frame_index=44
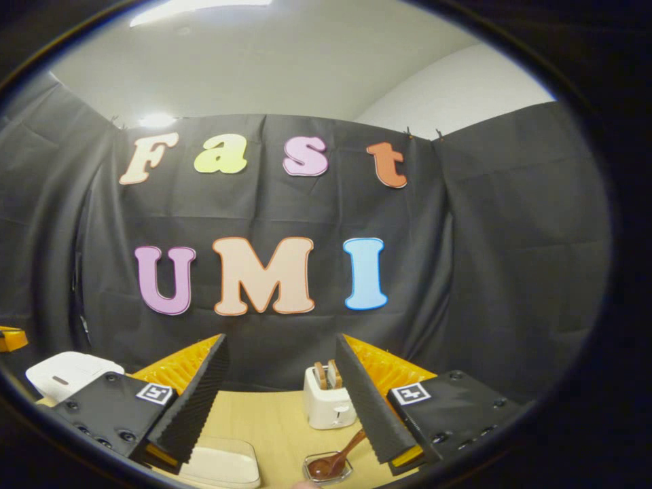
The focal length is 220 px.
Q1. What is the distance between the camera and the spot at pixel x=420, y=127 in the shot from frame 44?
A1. The z-distance from the camera to the spot at pixel x=420, y=127 in the shot from frame 44 is 153 cm.

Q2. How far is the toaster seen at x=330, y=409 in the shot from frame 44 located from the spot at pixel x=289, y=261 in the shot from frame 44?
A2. The toaster seen at x=330, y=409 in the shot from frame 44 and the spot at pixel x=289, y=261 in the shot from frame 44 sit about 59 cm from each other.

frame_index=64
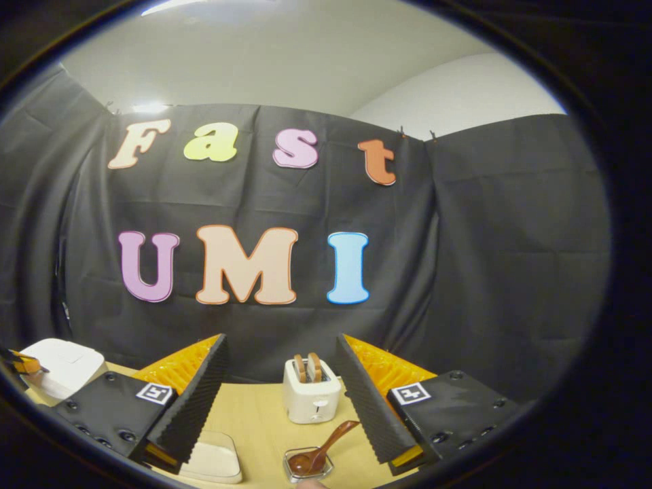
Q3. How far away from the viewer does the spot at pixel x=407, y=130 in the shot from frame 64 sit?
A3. The camera sees the spot at pixel x=407, y=130 in the shot from frame 64 at a depth of 163 cm.

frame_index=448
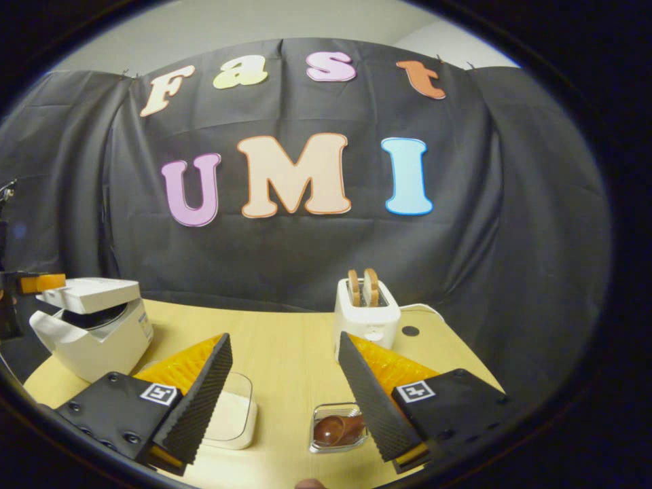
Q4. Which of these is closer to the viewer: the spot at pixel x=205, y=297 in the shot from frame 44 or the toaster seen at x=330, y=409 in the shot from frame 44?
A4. In the comparison between the spot at pixel x=205, y=297 in the shot from frame 44 and the toaster seen at x=330, y=409 in the shot from frame 44, the closer to the camera is the toaster seen at x=330, y=409 in the shot from frame 44.

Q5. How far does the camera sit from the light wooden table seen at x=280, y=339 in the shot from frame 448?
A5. From the lens, the light wooden table seen at x=280, y=339 in the shot from frame 448 is about 53 cm away.

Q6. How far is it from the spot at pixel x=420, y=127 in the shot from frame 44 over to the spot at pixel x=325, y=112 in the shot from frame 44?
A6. The 3D distance between the spot at pixel x=420, y=127 in the shot from frame 44 and the spot at pixel x=325, y=112 in the shot from frame 44 comes to 152 cm.

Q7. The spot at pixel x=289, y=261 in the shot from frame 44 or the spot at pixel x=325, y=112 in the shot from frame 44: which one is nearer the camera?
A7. Out of the spot at pixel x=289, y=261 in the shot from frame 44 and the spot at pixel x=325, y=112 in the shot from frame 44, closest to the camera is the spot at pixel x=289, y=261 in the shot from frame 44.

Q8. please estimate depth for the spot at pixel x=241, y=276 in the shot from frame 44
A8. From the lens, the spot at pixel x=241, y=276 in the shot from frame 44 is about 75 cm away.

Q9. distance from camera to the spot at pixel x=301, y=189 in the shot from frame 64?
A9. Seen from the camera, the spot at pixel x=301, y=189 in the shot from frame 64 lies at a depth of 89 cm.

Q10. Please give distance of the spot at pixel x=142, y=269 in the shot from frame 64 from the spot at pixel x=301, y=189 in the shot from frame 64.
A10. Measured point to point, the spot at pixel x=142, y=269 in the shot from frame 64 and the spot at pixel x=301, y=189 in the shot from frame 64 are 74 cm apart.

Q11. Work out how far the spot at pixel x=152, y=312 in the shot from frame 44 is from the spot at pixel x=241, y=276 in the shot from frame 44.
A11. As the crow flies, the spot at pixel x=152, y=312 in the shot from frame 44 to the spot at pixel x=241, y=276 in the shot from frame 44 is 41 cm.

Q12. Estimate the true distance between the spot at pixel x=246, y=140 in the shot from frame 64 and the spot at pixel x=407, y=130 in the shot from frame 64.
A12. The spot at pixel x=246, y=140 in the shot from frame 64 and the spot at pixel x=407, y=130 in the shot from frame 64 are 149 cm apart.

